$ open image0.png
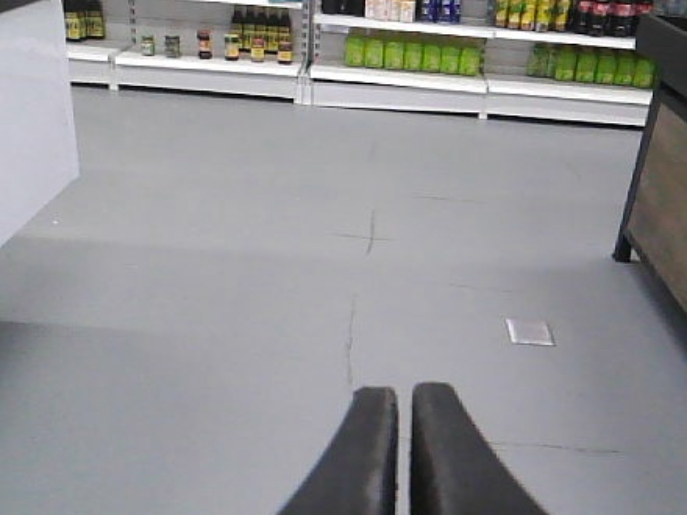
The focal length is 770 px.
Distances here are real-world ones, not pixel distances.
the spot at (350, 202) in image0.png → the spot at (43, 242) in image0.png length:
1.0 m
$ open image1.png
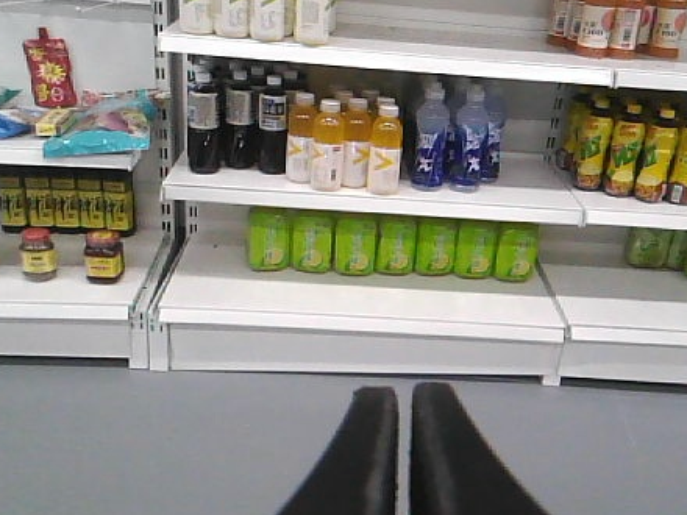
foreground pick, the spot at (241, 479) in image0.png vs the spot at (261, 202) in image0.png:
the spot at (241, 479) in image0.png
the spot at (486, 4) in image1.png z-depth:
1.8 m
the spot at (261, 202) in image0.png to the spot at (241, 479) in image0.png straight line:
1.4 m
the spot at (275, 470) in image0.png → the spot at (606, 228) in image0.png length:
1.6 m
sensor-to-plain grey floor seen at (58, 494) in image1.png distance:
1.4 m
